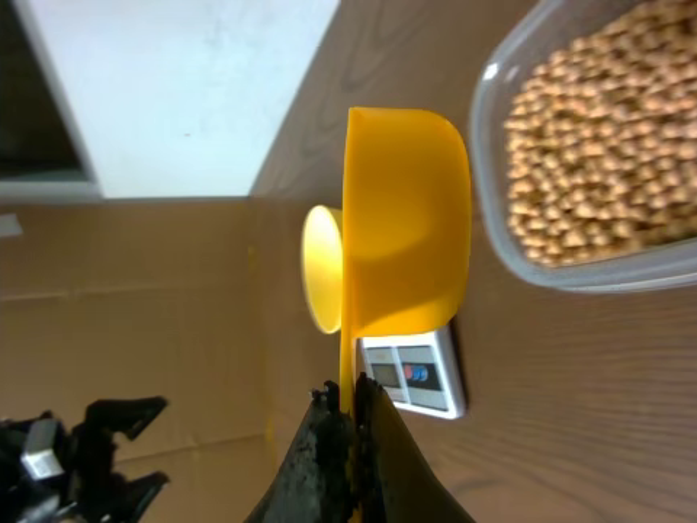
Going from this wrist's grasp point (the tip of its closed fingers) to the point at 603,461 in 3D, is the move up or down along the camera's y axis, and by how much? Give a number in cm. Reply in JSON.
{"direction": "down", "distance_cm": 7.9}

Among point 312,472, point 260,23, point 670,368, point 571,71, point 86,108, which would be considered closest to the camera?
point 312,472

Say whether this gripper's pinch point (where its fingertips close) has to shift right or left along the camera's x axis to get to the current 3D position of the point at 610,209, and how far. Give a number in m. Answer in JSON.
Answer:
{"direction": "right", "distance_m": 0.106}

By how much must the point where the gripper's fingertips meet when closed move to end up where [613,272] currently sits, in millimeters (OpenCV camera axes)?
(100, -30, 79)

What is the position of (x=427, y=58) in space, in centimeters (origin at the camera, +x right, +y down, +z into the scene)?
(6.8, -17.6, 40.8)

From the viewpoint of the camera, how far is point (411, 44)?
432 mm

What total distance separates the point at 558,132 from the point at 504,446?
0.24m

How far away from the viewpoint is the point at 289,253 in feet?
2.87

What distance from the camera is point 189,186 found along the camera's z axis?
1.13 m

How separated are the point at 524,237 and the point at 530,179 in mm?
28

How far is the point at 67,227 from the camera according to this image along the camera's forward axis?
1.09 metres

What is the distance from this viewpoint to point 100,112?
0.76 meters

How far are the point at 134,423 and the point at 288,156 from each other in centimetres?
50.1

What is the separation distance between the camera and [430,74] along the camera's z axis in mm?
408

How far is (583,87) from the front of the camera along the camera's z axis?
0.20m

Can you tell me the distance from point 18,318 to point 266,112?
73.0cm

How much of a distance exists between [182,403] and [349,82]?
2.822 feet

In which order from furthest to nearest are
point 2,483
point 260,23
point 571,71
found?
point 260,23, point 2,483, point 571,71

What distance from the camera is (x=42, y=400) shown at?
1.00 metres

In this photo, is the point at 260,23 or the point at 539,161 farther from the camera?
the point at 260,23

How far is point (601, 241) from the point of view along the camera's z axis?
0.19 meters

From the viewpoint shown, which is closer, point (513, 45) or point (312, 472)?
point (312, 472)

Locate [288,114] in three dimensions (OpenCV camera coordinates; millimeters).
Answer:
(-106, -258, 822)

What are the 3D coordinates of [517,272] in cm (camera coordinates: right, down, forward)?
(7.8, 0.5, 21.9)

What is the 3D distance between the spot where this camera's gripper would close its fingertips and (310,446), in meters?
0.03

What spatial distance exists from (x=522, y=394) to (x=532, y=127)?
18.9 cm
